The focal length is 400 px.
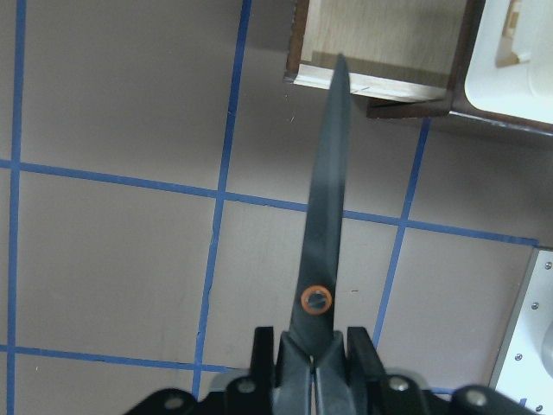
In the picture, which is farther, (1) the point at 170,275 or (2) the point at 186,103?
(1) the point at 170,275

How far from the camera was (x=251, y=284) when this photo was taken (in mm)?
522

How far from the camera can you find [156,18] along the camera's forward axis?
44.2cm

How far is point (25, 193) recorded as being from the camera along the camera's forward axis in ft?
1.548

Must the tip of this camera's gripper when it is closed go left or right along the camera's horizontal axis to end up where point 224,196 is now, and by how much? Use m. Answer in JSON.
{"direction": "left", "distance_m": 0.081}

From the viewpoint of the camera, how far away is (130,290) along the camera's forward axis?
20.07 inches

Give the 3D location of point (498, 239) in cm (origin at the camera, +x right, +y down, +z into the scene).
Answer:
(29.4, 4.4, 53.8)

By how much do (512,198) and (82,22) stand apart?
0.565 m

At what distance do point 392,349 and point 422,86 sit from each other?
1.270 ft

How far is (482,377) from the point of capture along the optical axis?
58.6 cm

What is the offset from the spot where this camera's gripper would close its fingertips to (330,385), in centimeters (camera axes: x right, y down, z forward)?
(0.6, 0.4, -2.0)

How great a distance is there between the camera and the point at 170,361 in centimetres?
53.7

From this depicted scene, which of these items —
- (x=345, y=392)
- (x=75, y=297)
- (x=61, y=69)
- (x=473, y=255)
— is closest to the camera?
(x=345, y=392)

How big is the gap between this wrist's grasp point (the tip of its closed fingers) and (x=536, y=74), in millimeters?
186

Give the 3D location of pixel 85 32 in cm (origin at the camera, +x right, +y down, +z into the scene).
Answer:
(-21.4, -19.2, 43.9)

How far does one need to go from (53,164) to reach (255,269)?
27.2 cm

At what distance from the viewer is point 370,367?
0.126m

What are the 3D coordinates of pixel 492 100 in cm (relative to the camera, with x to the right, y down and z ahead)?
(13.8, -6.9, 25.9)

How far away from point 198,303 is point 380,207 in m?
0.267

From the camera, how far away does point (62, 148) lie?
46.4 centimetres

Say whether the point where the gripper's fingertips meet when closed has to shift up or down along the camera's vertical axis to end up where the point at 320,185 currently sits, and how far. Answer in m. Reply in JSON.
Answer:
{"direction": "up", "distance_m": 0.066}

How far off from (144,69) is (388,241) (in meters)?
0.365

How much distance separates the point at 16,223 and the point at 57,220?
4.8cm

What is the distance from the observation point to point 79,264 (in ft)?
1.630

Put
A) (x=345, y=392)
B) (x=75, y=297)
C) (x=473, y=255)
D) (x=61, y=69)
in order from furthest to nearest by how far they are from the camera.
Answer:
(x=473, y=255)
(x=75, y=297)
(x=61, y=69)
(x=345, y=392)

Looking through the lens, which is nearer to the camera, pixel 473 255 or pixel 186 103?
pixel 186 103

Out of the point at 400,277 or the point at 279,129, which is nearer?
the point at 279,129
